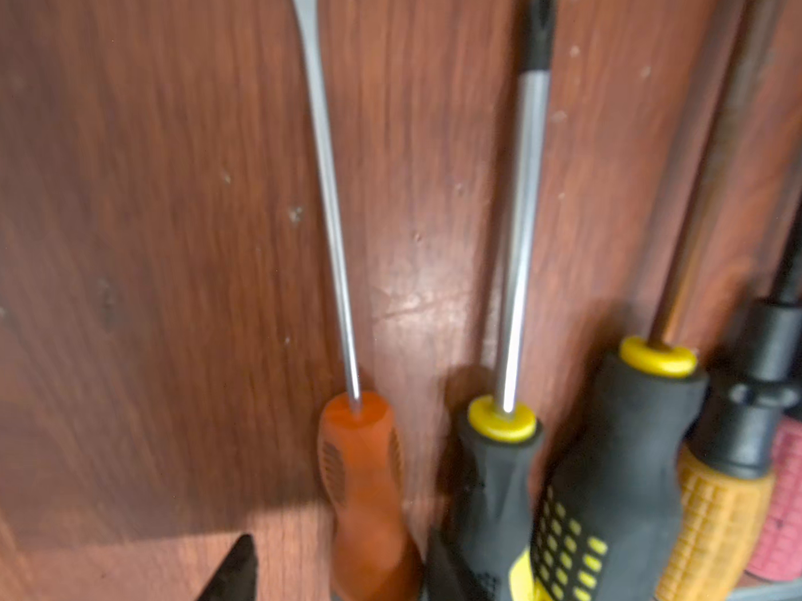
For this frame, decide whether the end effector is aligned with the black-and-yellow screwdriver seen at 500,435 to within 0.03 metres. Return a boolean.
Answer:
false
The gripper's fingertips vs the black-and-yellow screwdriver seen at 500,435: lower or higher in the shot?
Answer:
lower
